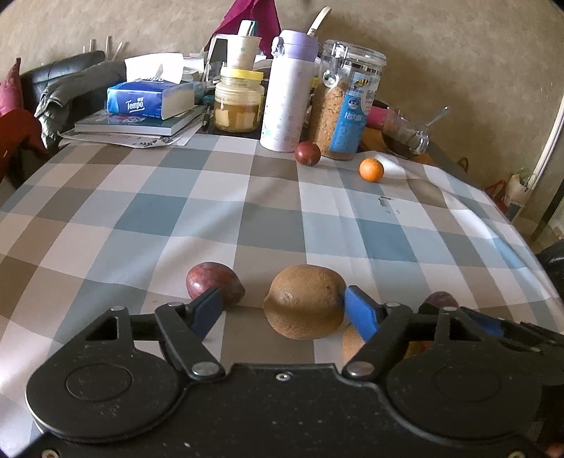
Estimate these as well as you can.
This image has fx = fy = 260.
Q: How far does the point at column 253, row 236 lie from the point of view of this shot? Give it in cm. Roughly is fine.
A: Maybe 25 cm.
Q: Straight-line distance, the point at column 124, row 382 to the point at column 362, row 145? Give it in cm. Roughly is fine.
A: Approximately 50 cm.
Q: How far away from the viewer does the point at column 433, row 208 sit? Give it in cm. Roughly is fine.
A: Looks like 36 cm.
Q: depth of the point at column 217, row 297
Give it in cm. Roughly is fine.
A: Maybe 13 cm.
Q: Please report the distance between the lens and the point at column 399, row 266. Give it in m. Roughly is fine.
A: Its depth is about 0.25 m.
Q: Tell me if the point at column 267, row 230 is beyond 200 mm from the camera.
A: Yes
